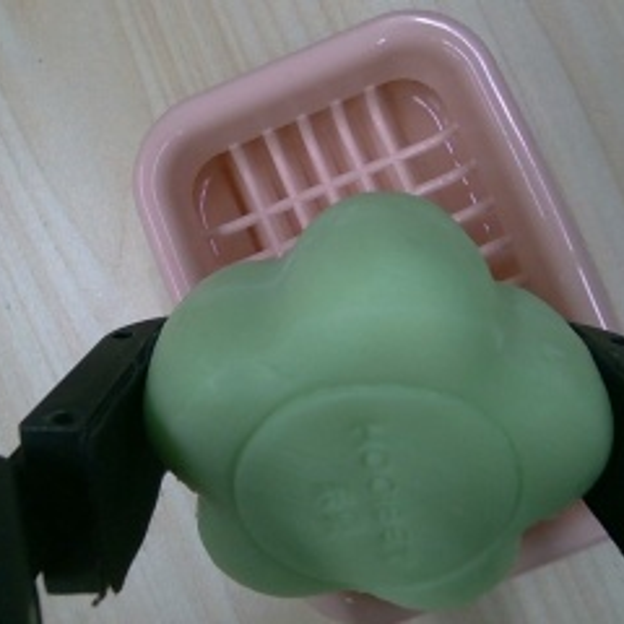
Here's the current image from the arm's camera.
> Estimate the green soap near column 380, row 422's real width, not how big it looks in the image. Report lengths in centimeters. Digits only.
5.3
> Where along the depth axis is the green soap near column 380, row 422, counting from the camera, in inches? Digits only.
2.5
